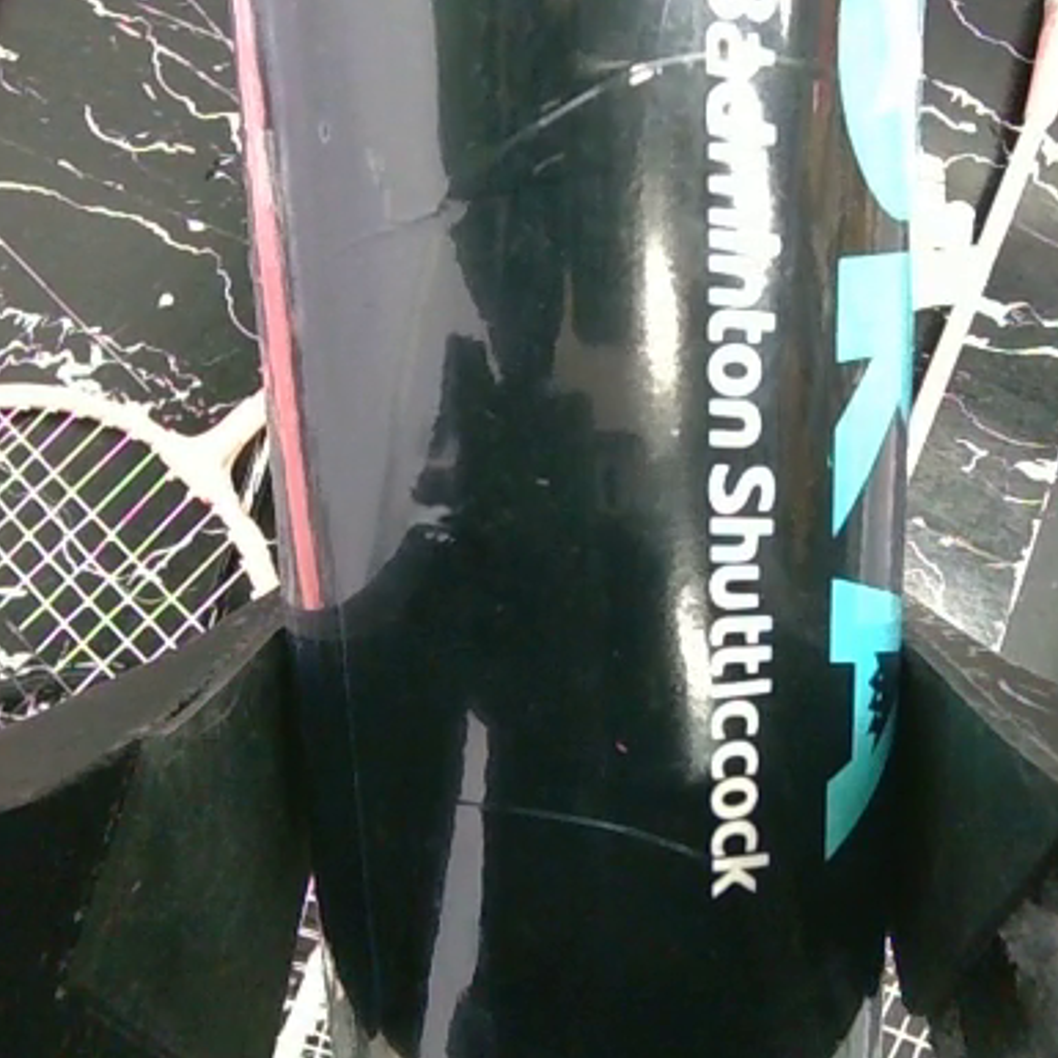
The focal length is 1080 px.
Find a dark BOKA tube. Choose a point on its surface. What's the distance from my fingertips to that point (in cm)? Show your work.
Where the fingertips would meet: at (594, 602), depth ≈ 14.9 cm
Dark BOKA tube: at (583, 53), depth ≈ 7.7 cm
Ahead = object depth − fingertip depth = 7.7 − 14.9 = -7.2 cm
Right of the fingertips ≈ 0.0 cm
Down from the fingertips ≈ -4.9 cm
Straight-line distance = √(ahead² + right² + down²) = √((-7.2)² + 0.0² + (-4.9)²) = 8.7 cm
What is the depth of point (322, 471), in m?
0.093
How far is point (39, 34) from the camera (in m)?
0.361
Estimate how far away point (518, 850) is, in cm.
9.1
